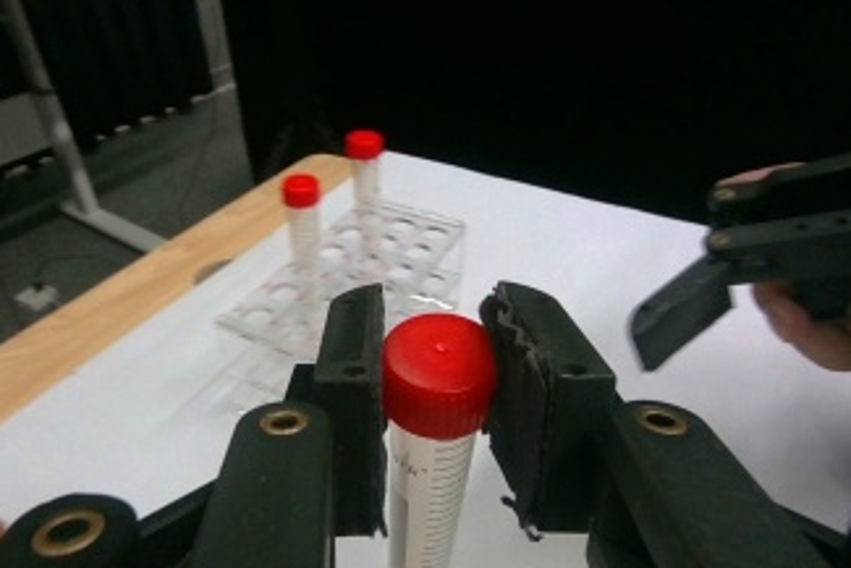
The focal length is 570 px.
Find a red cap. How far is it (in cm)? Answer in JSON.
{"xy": [441, 367], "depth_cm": 8.2}
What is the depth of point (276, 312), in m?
0.310
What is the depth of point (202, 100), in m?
2.538
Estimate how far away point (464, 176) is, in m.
0.584
